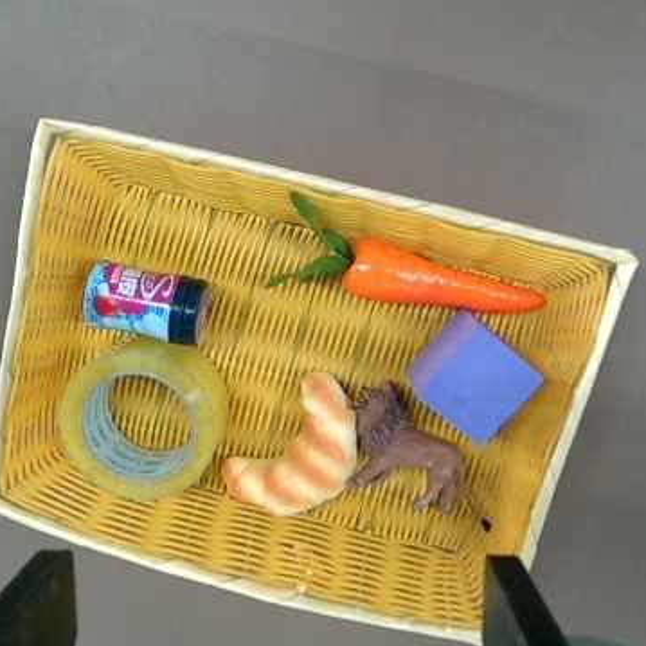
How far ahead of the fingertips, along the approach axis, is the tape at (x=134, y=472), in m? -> 0.334 meters
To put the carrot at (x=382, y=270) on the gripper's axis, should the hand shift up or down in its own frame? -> Up
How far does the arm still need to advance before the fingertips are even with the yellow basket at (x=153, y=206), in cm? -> 35.5 centimeters
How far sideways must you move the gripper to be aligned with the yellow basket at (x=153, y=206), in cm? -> Left 11.5 centimeters
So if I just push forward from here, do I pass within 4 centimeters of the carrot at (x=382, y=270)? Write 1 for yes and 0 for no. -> 0
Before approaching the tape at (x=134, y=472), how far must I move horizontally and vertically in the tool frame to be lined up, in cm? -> Left 13.0 centimeters / down 9.2 centimeters
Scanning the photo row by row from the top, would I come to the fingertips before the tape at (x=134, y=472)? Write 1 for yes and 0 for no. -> 0
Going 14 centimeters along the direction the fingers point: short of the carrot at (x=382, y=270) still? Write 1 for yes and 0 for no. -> 1
